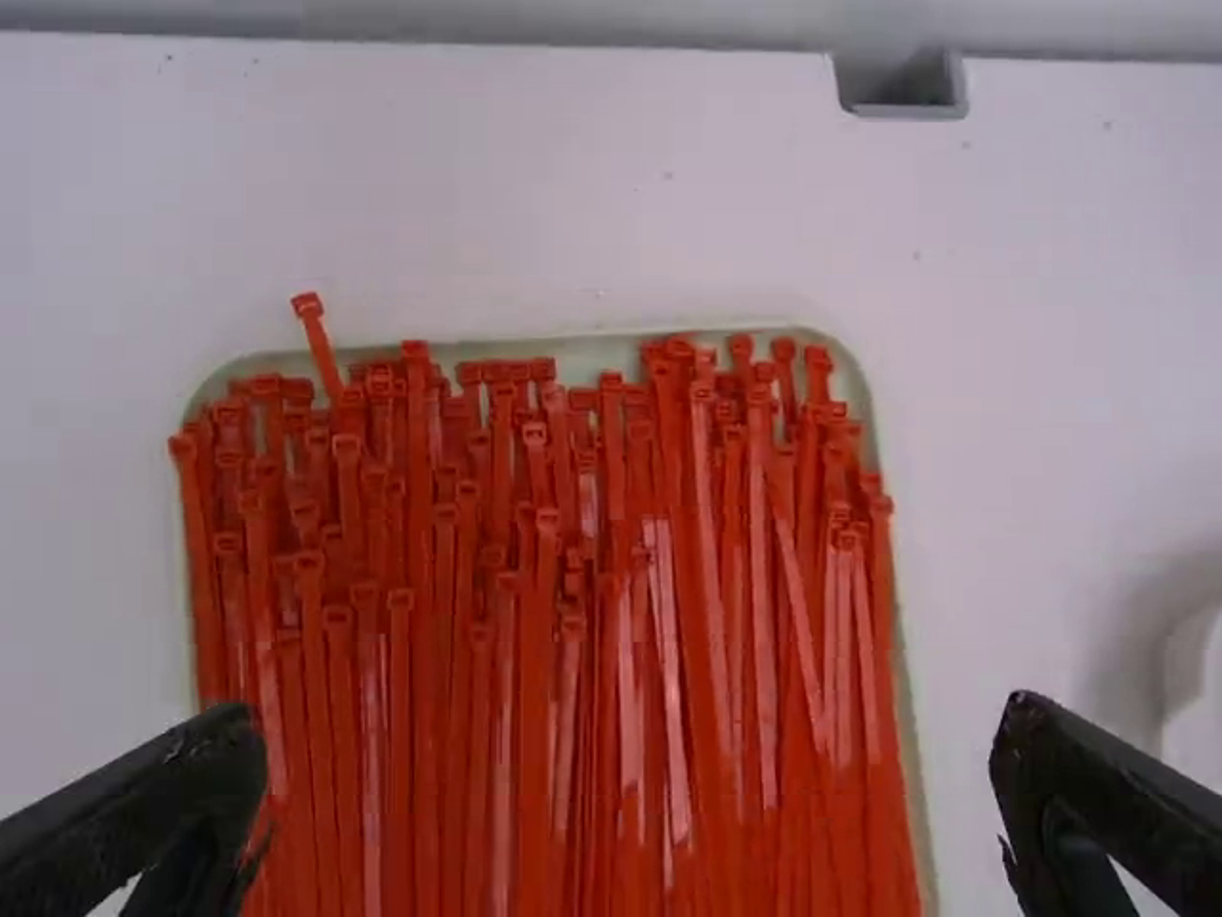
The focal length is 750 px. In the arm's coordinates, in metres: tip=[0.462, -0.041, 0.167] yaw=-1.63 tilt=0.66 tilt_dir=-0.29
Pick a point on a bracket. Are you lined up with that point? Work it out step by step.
Bracket: pixel (896, 81)
Where the gripper would land if it went straight down: (544, 653)
Error right in the picture ≈ 0.169 m
Error up in the picture ≈ 0.270 m
Picture right, in the arm's axes = (cos(yaw), sin(yaw)) = (cos(-1.63), sin(-1.63)) = (-0.059, -0.998)
Picture up, in the arm's axes = (-sin(yaw), cos(yaw)) = (0.998, -0.059)
Move = error right · picture right + error up · picture up = 0.169 · (-0.059, -0.998) + 0.270 · (0.998, -0.059) = (0.259, -0.185) m
New position = tip + move = (0.462, -0.041) + (0.259, -0.185) = (0.721, -0.226) m
Distance to move = √(0.259² + (-0.185)²) = 0.318 m
Lined up (within 0.02 m)? 0.318 ≥ 0.02, so no
